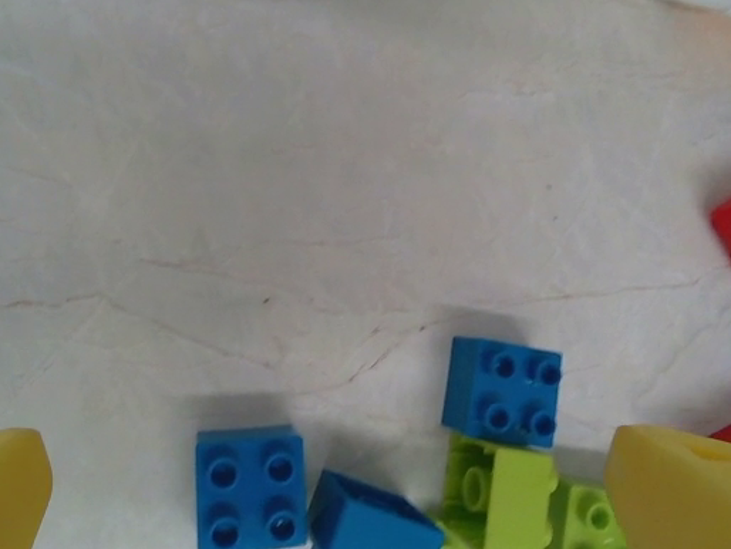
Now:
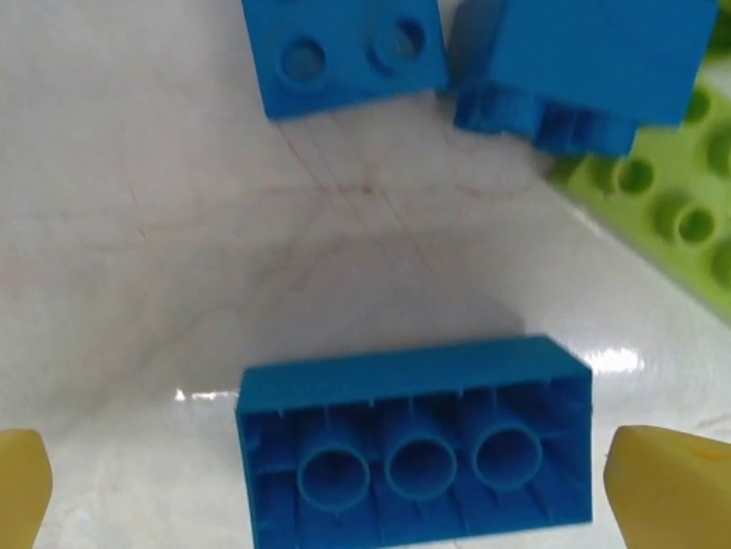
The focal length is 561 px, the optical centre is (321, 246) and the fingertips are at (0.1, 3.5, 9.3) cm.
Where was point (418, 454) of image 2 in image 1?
out of view
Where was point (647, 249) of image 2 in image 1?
out of view
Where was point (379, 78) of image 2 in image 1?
[267, 543]
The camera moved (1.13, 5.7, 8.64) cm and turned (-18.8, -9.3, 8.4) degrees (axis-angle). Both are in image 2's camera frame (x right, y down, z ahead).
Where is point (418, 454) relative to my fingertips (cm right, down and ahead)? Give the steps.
In image 1: out of view, so can't triangulate
Depth: about 10.7 cm
Right of the camera = (x - centre x) * depth / focal length = (418 - 321) * 10.7 / 561 = 1.9 cm
Down from the camera = (y - centre y) * depth / focal length = (454 - 246) * 10.7 / 561 = 4.0 cm
From the fingertips = (right, down, depth) - fingertips = (1.9, 4.0, 10.7) - (0.1, 3.5, 9.3) = (1.8, 0.5, 1.4) cm
Between the fingers? maybe
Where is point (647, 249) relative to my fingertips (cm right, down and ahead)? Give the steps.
In image 1: out of view, so can't triangulate
Depth: about 11.1 cm
Right of the camera = (x - centre x) * depth / focal length = (647 - 321) * 11.1 / 561 = 6.5 cm
Down from the camera = (y - centre y) * depth / focal length = (249 - 246) * 11.1 / 561 = 0.1 cm
From the fingertips = (right, down, depth) - fingertips = (6.5, 0.1, 11.1) - (0.1, 3.5, 9.3) = (6.4, -3.4, 1.8) cm
Between the fingers? no
